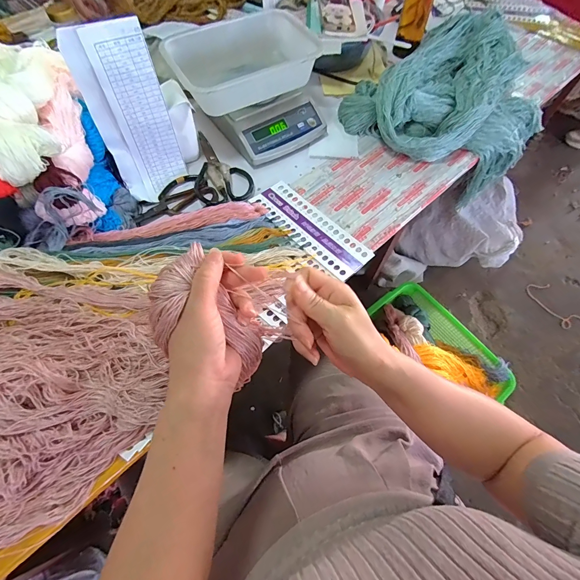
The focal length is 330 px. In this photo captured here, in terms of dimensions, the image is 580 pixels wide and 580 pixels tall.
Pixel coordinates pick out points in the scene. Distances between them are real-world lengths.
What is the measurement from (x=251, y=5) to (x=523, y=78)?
0.77m

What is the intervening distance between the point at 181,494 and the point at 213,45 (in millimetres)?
796

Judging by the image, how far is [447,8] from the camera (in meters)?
0.95

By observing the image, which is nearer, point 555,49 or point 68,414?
point 68,414

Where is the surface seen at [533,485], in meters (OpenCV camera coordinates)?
(0.221, 0.177, 0.295)

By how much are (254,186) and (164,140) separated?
0.598ft

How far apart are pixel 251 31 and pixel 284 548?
88.5 centimetres

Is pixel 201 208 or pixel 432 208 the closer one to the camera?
pixel 201 208

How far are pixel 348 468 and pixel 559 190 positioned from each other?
170.3 cm

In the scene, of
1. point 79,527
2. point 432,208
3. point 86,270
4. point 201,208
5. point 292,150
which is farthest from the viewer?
point 432,208

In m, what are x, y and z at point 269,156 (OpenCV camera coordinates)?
(-0.042, -0.267, 0.648)

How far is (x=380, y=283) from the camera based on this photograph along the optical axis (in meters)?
1.24

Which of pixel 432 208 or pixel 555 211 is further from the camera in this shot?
pixel 555 211

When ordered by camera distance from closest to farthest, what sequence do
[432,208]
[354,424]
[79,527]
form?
[354,424] < [79,527] < [432,208]

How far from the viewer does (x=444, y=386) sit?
332 millimetres

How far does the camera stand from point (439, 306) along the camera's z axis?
106.9 cm

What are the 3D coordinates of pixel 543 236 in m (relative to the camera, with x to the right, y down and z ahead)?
(1.077, -0.226, 1.383)

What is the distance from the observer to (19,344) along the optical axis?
0.42 metres

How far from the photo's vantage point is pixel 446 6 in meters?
0.96

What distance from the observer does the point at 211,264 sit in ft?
0.92

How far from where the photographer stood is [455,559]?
235 mm

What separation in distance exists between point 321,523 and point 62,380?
34.7cm

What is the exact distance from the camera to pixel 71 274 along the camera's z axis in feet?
1.55
